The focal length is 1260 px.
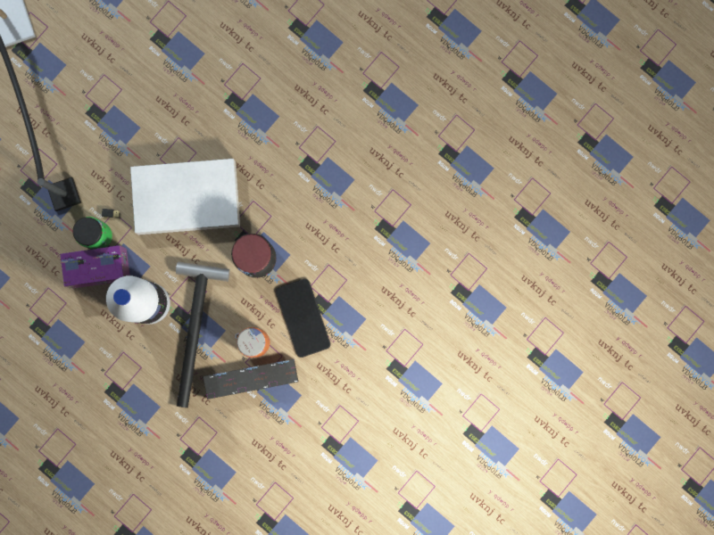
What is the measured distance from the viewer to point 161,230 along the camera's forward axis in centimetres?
261.6

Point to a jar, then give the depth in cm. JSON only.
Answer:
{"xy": [253, 342], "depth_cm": 252.9}

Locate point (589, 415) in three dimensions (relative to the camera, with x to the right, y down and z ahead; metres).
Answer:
(0.486, 0.309, 2.632)

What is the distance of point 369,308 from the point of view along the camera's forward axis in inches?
104.23

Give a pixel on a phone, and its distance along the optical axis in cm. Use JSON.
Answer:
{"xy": [303, 317], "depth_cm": 263.8}

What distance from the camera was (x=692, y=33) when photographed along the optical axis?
2685 mm

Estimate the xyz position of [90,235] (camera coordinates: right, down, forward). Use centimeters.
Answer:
(-54.0, -6.4, 255.0)

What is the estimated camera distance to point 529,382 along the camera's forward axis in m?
2.636

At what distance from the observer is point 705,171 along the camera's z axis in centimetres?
266.5

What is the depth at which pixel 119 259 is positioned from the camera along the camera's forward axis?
101.45 inches

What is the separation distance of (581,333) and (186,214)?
86.2cm

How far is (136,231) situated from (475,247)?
2.330 ft

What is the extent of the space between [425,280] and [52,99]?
881mm

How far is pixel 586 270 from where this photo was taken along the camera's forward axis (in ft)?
8.700

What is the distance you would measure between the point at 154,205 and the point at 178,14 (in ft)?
1.377

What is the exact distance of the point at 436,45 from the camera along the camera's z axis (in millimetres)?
2685
